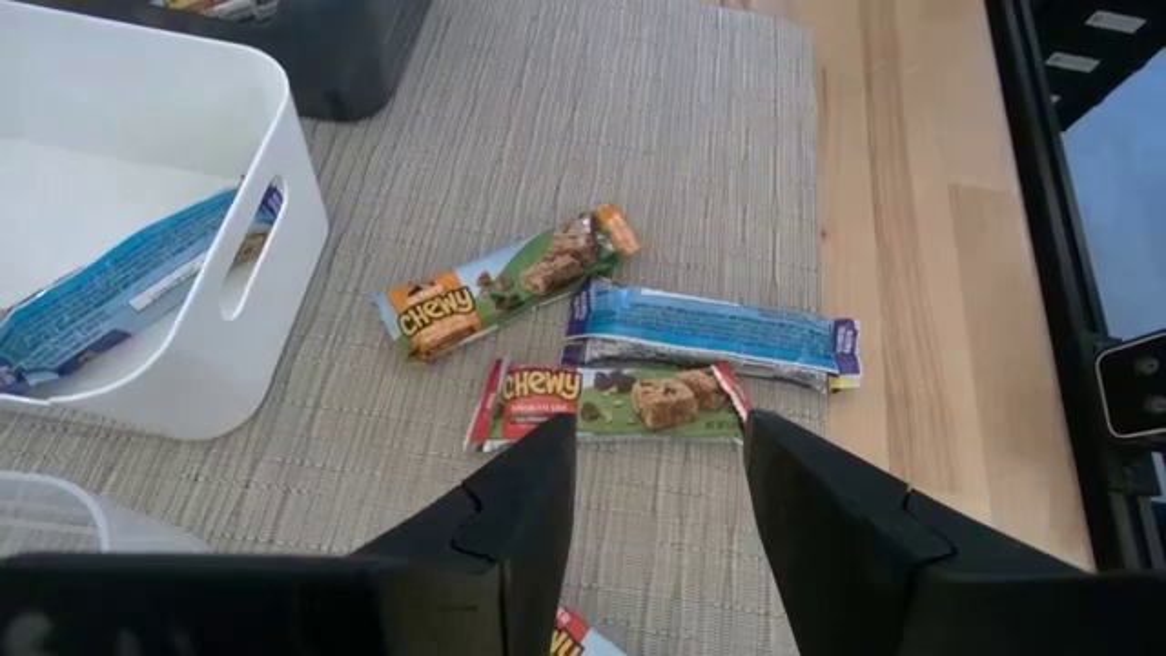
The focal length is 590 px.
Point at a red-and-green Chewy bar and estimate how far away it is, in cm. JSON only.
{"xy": [611, 401], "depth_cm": 23.5}
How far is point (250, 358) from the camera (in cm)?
21.9
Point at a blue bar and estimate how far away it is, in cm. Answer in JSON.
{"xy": [715, 332], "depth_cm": 25.2}
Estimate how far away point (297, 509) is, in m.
0.22
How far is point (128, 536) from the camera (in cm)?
15.9
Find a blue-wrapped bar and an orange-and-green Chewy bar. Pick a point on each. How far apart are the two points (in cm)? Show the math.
Blue-wrapped bar: pixel (128, 281), depth ≈ 22.9 cm
Orange-and-green Chewy bar: pixel (512, 287), depth ≈ 25.4 cm
Difference in the image plane ≈ 14.8 cm
Depth difference = 25.4 - 22.9 = 2.5 cm
Straight-line distance = sqrt(difference in the image plane^2 + depth difference^2) = sqrt(14.8^2 + 2.5^2) = 15.0 cm
